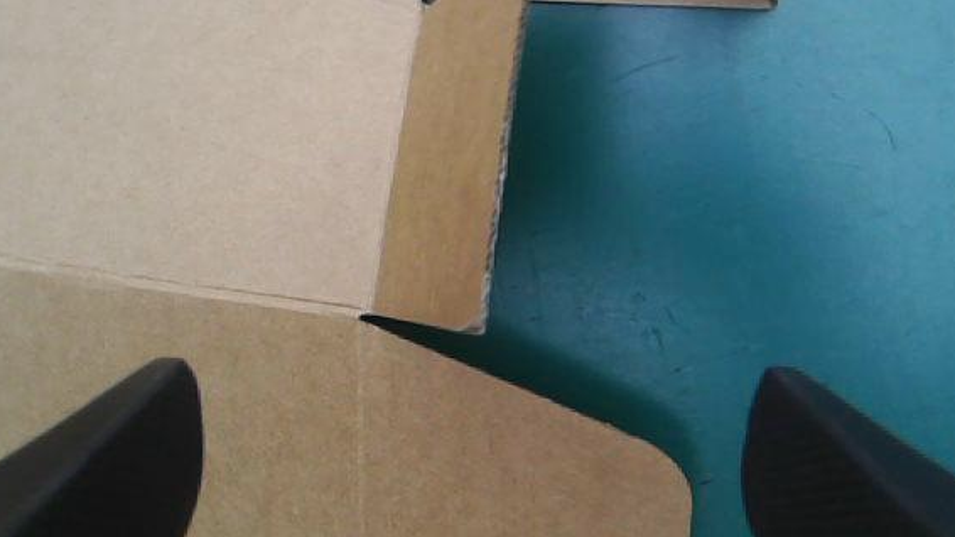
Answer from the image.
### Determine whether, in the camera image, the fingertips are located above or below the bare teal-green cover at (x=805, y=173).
below

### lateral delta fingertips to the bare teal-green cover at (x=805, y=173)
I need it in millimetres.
right 93

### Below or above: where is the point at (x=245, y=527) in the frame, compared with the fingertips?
below

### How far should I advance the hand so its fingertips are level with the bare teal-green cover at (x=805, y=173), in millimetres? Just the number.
117

